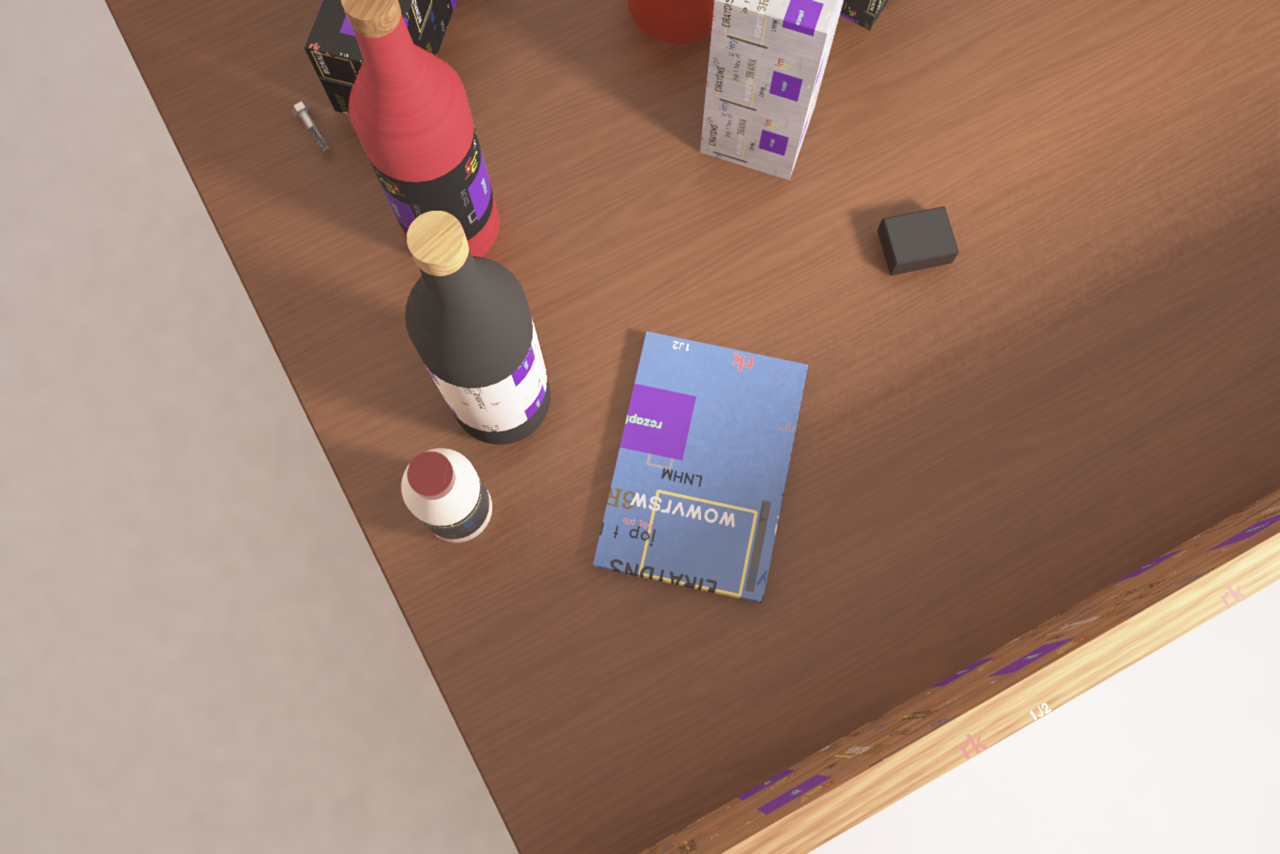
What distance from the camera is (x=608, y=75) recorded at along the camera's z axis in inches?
38.99

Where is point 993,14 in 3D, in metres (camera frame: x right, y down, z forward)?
(0.296, -0.345, 1.004)

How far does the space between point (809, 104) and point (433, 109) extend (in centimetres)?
27.3

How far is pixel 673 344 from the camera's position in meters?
0.918

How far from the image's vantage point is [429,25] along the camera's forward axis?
0.956 meters

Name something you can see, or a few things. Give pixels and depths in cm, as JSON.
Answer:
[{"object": "bottle", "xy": [446, 495], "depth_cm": 79.5}, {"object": "bolt", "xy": [304, 114], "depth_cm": 97.1}]

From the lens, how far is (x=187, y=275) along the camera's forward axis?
162.0 cm

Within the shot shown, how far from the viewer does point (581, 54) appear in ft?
3.266

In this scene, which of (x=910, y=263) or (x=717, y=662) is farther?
(x=910, y=263)

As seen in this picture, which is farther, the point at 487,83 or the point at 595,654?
the point at 487,83

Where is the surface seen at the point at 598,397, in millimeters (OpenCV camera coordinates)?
(-32, -23, 920)

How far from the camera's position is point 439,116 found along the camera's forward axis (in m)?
0.756

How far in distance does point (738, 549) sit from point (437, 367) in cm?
27.3

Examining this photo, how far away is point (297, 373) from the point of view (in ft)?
3.037

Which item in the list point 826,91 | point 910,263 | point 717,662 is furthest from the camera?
point 826,91

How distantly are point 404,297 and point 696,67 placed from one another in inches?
12.10

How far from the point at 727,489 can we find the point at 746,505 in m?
0.018

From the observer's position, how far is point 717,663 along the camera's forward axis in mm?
869
